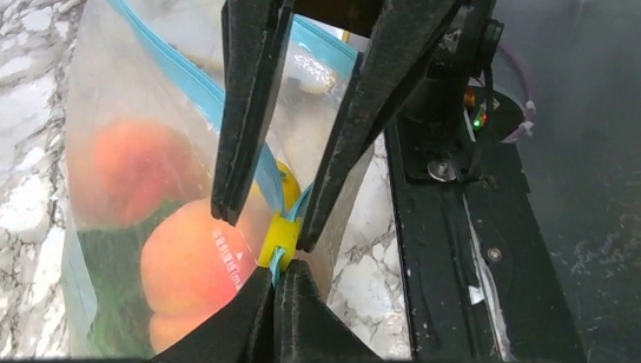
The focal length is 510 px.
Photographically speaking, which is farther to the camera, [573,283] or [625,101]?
[625,101]

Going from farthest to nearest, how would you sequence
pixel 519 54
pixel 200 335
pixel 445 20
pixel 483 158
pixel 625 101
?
pixel 519 54 > pixel 625 101 > pixel 483 158 > pixel 445 20 > pixel 200 335

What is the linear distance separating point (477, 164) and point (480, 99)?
0.351ft

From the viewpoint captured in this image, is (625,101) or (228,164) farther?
(625,101)

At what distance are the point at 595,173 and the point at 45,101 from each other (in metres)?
0.57

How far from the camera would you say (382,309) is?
1.289 feet

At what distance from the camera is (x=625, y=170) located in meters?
0.50

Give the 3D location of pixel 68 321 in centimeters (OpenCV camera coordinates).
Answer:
(-17.1, 9.5, 33.6)

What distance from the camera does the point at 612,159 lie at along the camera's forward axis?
0.51m

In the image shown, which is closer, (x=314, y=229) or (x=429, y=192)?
(x=314, y=229)

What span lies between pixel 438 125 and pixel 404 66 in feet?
1.34

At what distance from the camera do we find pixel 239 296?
0.362 feet

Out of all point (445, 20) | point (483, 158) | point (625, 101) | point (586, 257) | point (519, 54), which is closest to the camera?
point (445, 20)

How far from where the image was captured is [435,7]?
11.8 cm

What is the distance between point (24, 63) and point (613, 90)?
682 millimetres

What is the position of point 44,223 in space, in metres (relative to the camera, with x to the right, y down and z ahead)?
(-0.243, 0.037, 0.437)

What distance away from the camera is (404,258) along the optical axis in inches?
16.75

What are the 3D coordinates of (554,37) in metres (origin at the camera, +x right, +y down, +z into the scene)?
(0.293, -0.181, 0.657)

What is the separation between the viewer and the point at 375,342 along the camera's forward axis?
1.227ft

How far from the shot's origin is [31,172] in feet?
1.57

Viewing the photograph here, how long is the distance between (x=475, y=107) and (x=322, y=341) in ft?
1.65

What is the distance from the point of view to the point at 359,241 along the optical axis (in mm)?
435

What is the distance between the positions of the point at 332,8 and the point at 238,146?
0.190 ft
